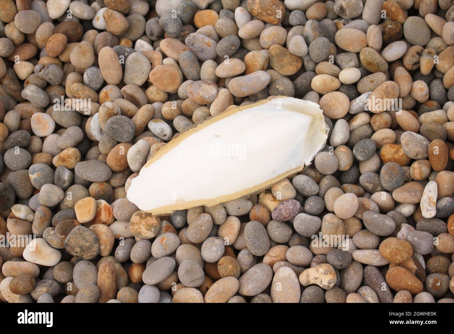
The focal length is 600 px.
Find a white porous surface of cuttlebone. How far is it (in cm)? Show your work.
Pixel: (231, 155)
Edge pixels: (128, 198), (323, 117)
Span in the image = √((323 − 128)² + (198 − 117)²) = 211 px
Actual span ≈ 16.5 cm
Distance = focal length × actual span ÷ span in the image = 600 × 16.5 ÷ 211 = 46.9 cm
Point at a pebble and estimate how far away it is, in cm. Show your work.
Pixel: (41, 253)
Edge pixels: (25, 247), (60, 258)
Span in the image = √((60 − 25)² + (258 − 247)²) = 37 px
Actual span ≈ 2.8 cm
Distance = focal length × actual span ÷ span in the image = 600 × 2.8 ÷ 37 = 45.4 cm
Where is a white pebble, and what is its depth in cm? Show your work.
Pixel: (429, 200)
Edge pixels: (426, 217), (432, 180)
Span in the image = √((432 − 426)² + (217 − 180)²) = 37 px
Actual span ≈ 2.8 cm
Distance = focal length × actual span ÷ span in the image = 600 × 2.8 ÷ 37 = 45.4 cm
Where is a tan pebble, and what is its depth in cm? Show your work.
Pixel: (319, 276)
Edge pixels: (299, 277), (335, 275)
Span in the image = √((335 − 299)² + (277 − 275)²) = 36 px
Actual span ≈ 2.6 cm
Distance = focal length × actual span ÷ span in the image = 600 × 2.6 ÷ 36 = 43.3 cm
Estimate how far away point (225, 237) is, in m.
0.459
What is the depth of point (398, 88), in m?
0.498
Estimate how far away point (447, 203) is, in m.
0.450
